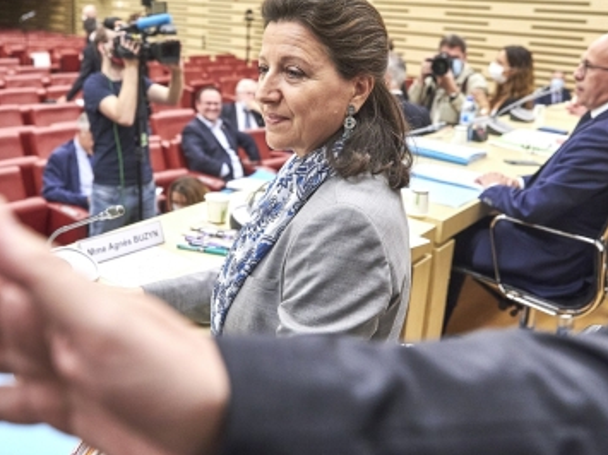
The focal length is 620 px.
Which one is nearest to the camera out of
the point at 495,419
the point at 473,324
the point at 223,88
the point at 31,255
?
the point at 31,255

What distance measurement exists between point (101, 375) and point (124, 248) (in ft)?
5.42

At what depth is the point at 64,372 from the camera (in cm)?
32

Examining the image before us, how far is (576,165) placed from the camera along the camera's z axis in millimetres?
2678

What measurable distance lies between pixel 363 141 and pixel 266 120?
0.25 m

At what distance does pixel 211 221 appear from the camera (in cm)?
228

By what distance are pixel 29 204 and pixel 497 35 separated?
26.8ft

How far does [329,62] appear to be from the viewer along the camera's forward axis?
136cm

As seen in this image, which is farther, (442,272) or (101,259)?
(442,272)

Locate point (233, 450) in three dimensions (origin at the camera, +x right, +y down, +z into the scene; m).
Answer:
(-0.04, 0.12, 0.33)

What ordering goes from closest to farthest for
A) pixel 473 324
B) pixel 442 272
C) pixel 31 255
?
pixel 31 255, pixel 442 272, pixel 473 324

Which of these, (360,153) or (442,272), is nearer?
(360,153)

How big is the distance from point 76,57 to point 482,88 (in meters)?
9.10

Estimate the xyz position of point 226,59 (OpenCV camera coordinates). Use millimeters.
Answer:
(-1523, -3329, 11959)

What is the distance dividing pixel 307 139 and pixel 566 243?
5.90 feet

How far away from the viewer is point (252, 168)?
17.1ft

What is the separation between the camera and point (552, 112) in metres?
5.58

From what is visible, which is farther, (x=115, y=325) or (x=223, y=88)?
(x=223, y=88)

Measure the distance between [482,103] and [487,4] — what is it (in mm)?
4186

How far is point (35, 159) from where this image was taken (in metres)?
4.38

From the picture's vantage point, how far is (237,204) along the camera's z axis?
2.29 metres

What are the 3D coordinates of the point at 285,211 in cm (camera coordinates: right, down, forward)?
(-4, -3, 129)

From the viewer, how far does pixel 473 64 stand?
33.3ft
